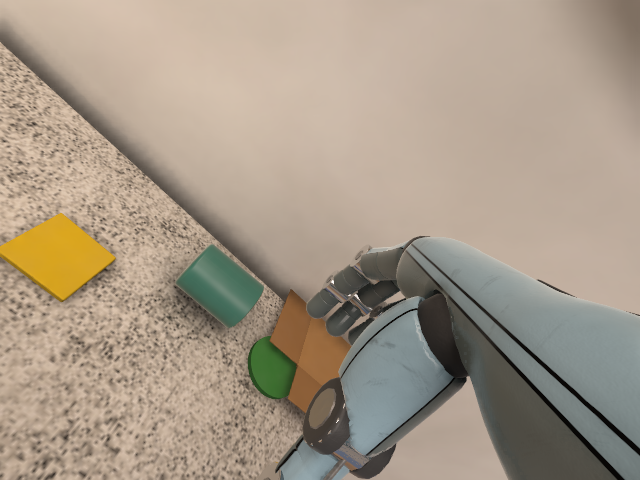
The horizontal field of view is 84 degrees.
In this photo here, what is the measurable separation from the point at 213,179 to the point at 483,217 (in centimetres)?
40.3

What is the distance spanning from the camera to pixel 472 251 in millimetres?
120

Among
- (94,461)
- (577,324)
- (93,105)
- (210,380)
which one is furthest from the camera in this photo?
(93,105)

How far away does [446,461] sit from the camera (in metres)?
0.809

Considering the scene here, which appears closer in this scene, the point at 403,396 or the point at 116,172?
the point at 403,396

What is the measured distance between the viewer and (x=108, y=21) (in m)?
0.471

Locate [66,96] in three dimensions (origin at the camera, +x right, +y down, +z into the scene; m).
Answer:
(-0.388, -0.219, 0.546)

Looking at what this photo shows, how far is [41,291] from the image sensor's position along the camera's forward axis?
0.371 m

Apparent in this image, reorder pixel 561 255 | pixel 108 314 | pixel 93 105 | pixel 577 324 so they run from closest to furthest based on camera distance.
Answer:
pixel 577 324 → pixel 108 314 → pixel 561 255 → pixel 93 105

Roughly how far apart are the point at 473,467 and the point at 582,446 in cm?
93.8

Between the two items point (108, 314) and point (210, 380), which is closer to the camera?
point (108, 314)

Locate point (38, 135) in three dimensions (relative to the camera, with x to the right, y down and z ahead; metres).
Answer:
(-0.362, -0.134, 0.458)

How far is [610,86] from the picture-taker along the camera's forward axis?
0.380 metres

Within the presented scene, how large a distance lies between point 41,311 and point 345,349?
46.6cm

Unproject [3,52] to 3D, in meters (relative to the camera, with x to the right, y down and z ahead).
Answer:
(-0.430, -0.255, 0.485)

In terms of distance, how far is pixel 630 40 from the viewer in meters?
0.357

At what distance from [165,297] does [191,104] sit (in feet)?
0.886

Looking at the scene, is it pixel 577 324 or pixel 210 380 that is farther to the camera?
pixel 210 380

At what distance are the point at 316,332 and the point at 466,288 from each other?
556 mm

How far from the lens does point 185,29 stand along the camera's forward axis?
453 millimetres

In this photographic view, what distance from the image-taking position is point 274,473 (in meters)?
0.120

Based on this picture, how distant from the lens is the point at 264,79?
1.516 ft

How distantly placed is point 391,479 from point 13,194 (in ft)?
3.228
